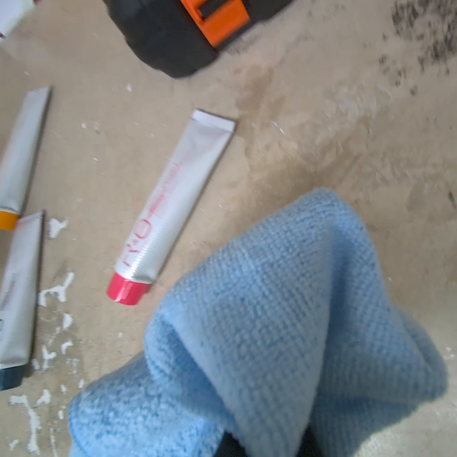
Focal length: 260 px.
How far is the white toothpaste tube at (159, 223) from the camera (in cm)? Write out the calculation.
Actual size ≈ 16.3 cm
Opposite edges: (119, 302), (216, 116)
Apparent size = √((216 - 119)² + (302 - 116)²) = 210 px
Depth = focal length · actual size / apparent size = 260 · 16.3 / 210 = 20.2 cm
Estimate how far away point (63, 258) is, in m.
0.276
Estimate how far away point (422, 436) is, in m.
0.145
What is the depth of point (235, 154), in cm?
21.3
